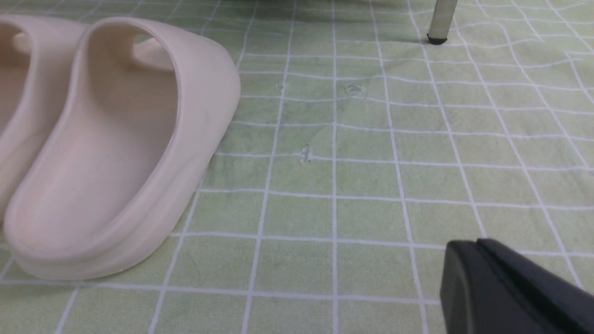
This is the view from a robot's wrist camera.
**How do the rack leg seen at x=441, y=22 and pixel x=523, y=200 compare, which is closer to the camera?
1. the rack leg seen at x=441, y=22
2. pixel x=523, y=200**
2

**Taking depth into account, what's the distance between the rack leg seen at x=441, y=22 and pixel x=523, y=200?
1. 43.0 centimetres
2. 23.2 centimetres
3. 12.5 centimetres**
2

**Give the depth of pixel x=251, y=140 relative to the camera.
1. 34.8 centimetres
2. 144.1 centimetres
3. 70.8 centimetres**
1

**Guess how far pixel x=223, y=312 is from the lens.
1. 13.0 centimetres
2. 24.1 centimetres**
2

